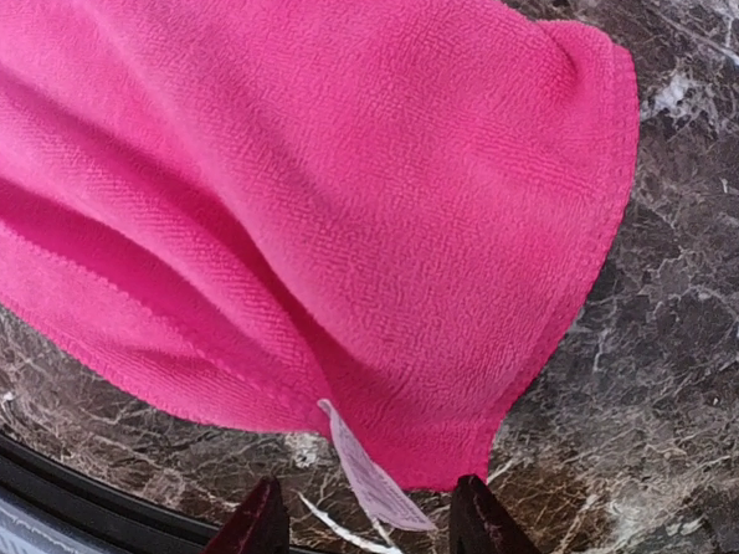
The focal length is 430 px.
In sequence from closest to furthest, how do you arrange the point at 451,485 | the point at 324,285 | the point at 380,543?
the point at 324,285 < the point at 451,485 < the point at 380,543

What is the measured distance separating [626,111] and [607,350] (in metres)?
0.078

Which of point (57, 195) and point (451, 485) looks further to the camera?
point (451, 485)

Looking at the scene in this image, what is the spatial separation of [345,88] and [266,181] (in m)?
0.030

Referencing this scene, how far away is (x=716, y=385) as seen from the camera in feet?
0.413

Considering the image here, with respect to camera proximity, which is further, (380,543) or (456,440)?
(380,543)

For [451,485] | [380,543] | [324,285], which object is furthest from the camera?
[380,543]

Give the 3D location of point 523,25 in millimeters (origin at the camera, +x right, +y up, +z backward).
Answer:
(38, 62, -87)

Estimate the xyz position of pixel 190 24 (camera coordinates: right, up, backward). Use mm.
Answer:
(-47, 67, -92)

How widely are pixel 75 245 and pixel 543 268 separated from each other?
0.133 meters

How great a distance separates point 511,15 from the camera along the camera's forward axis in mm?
87

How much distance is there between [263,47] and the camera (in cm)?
9.5

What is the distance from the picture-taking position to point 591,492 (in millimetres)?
138

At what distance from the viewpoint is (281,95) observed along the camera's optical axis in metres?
0.097

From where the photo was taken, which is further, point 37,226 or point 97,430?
point 97,430

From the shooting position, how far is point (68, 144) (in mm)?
99

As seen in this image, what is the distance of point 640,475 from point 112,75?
0.773ft

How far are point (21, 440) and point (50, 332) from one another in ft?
0.261

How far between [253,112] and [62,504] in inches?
8.16

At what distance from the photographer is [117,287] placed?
0.108 m

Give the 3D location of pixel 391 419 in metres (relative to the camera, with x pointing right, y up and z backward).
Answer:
(0.006, -0.041, -0.117)

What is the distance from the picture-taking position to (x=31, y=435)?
0.143 meters

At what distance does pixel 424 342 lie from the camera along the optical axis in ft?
0.353
